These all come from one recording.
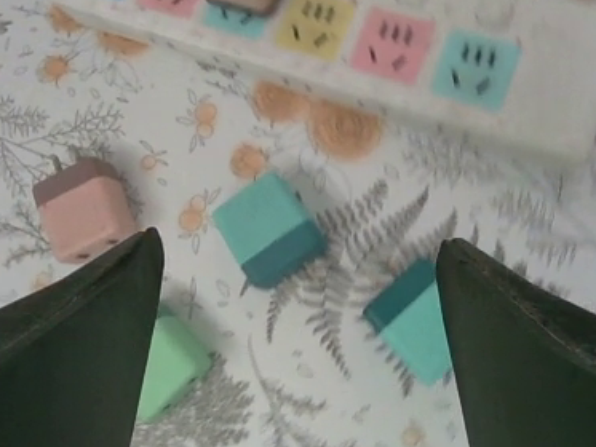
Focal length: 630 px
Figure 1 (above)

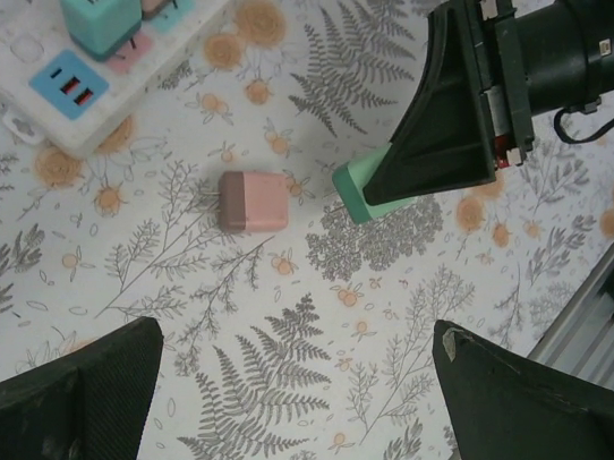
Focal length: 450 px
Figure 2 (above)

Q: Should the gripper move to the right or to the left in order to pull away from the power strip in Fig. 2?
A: right
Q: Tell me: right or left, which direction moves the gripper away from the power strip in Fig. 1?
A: left
